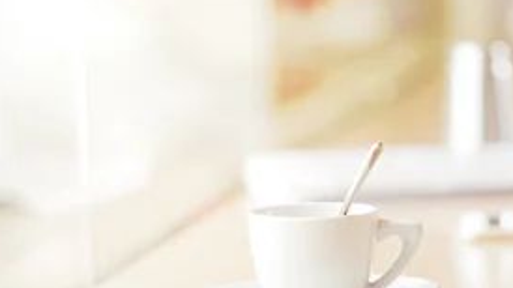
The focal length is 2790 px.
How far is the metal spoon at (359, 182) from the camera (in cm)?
161.1
